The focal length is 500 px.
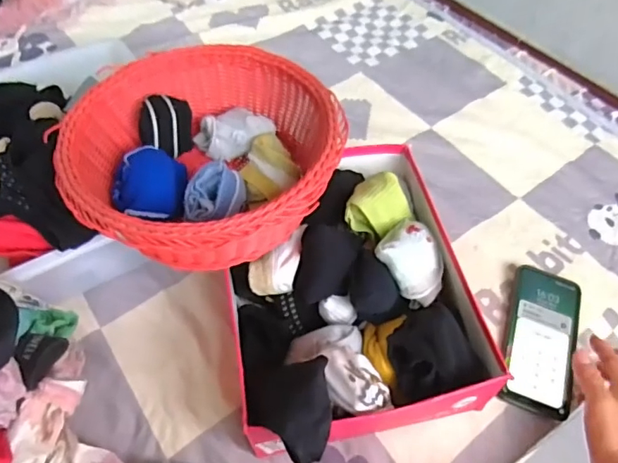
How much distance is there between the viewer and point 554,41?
1.354 m

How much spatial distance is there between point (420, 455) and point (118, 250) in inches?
16.18

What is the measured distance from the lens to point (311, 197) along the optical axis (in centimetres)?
46.3

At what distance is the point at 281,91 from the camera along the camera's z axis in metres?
0.586

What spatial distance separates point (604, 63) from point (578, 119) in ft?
2.217

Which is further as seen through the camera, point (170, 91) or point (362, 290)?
point (170, 91)

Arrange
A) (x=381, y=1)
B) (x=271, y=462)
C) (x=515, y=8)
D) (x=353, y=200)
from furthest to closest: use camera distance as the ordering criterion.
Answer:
(x=515, y=8)
(x=381, y=1)
(x=353, y=200)
(x=271, y=462)

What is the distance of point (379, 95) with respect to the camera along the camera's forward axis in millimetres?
826

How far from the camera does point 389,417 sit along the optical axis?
1.693 feet

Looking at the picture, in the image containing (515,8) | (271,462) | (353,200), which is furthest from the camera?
(515,8)

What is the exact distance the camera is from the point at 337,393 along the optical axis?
1.446 ft

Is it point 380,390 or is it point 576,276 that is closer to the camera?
point 380,390

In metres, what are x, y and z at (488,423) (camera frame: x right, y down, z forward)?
(0.188, 0.201, 0.522)

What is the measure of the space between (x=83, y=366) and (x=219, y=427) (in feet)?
0.561

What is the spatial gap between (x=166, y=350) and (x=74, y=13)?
2.352ft

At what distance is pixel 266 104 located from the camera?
1.976 ft

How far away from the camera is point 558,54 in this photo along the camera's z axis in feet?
4.485

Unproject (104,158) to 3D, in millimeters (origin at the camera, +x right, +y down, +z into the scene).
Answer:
(-226, -81, 551)

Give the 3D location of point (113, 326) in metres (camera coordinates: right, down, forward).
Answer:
(-0.232, 0.113, 0.591)

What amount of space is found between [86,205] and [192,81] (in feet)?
0.728

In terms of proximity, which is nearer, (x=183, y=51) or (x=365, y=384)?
(x=365, y=384)

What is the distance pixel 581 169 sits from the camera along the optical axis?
73.0 centimetres

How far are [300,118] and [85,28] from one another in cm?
58.4
